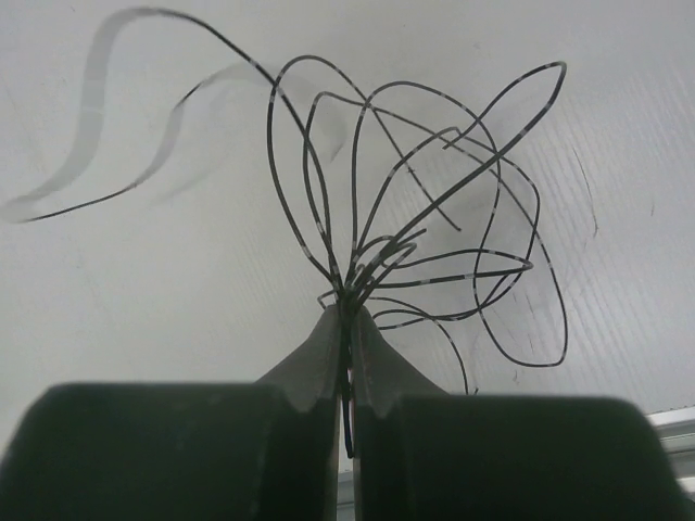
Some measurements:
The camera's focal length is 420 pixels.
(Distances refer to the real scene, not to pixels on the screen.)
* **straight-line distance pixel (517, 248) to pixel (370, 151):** 11.3 cm.
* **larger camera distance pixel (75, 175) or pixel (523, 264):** Pixel (75, 175).
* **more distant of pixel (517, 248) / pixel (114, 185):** Pixel (114, 185).
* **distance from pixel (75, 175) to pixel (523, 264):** 36.9 cm.
